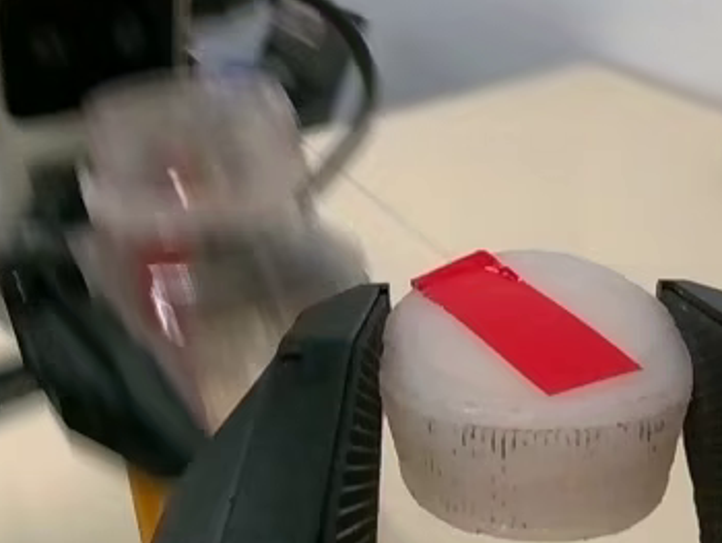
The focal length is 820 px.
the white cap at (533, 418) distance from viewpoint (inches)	3.1
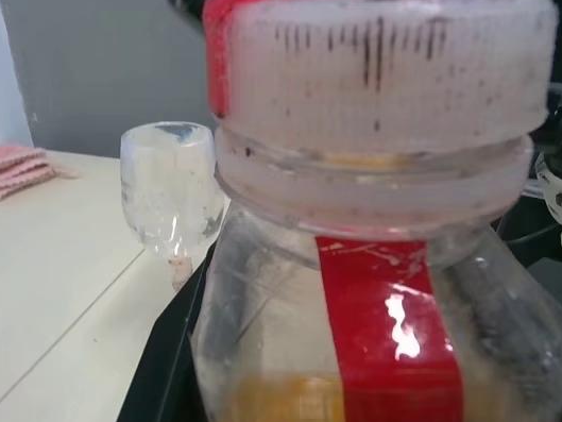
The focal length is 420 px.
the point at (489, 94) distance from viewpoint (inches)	2.2
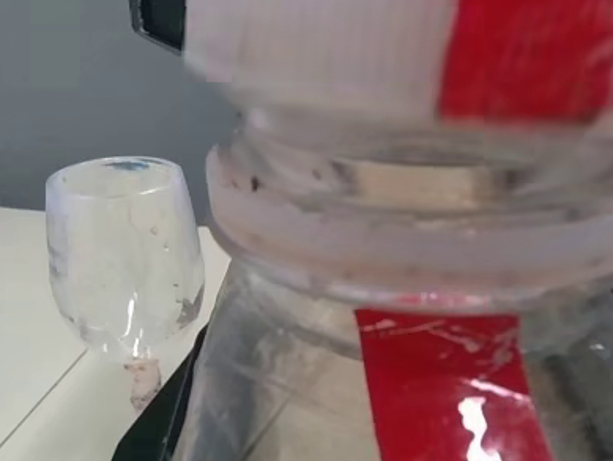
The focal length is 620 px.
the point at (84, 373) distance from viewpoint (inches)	16.9
